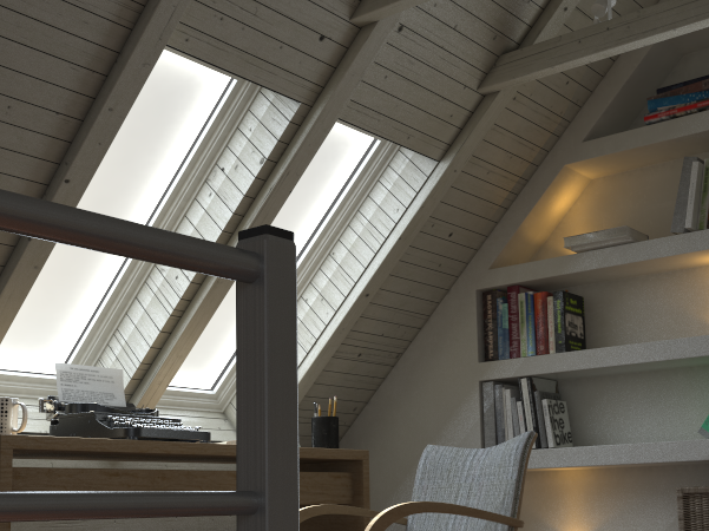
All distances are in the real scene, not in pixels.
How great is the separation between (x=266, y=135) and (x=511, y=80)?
78 centimetres

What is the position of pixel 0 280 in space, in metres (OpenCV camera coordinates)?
(-0.88, 0.04, 2.63)

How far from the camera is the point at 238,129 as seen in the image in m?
3.01

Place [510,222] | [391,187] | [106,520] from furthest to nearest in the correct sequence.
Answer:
1. [510,222]
2. [391,187]
3. [106,520]

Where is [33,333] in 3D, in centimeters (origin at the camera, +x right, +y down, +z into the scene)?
(-96, 21, 316)

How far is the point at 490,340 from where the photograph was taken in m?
3.69

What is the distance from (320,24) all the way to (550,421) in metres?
1.56

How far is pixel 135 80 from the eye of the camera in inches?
97.3

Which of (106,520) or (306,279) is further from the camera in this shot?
(306,279)

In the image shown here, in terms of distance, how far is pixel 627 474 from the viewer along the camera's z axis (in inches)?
136

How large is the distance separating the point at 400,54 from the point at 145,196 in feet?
2.76

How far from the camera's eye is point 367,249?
3.46m

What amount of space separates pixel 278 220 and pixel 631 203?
1.23 metres

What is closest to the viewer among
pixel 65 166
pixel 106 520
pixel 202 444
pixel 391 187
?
pixel 65 166

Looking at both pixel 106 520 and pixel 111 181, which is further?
pixel 106 520

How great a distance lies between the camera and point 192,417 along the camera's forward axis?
364 cm

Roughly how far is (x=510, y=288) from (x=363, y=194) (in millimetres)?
635

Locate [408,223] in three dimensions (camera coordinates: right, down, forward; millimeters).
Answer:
(177, -133, 3374)

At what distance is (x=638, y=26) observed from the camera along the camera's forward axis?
9.51 ft

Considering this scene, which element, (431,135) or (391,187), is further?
(391,187)

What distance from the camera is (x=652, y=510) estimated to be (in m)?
3.37

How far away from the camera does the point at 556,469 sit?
11.6 ft

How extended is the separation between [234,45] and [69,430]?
1093mm
